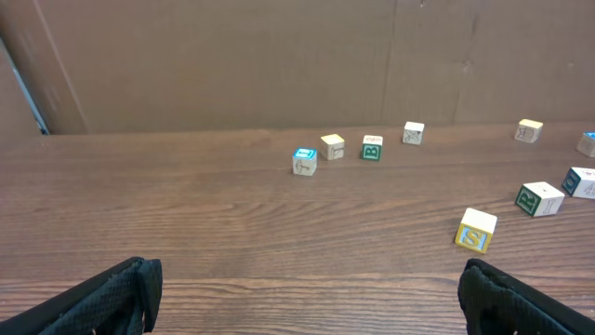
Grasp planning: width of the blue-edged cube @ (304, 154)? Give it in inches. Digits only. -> 1.4
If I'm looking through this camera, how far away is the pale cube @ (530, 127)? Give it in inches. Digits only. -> 20.5
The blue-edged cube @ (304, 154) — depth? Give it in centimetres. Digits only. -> 45.3
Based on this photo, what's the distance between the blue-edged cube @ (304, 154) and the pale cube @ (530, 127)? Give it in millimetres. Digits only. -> 404
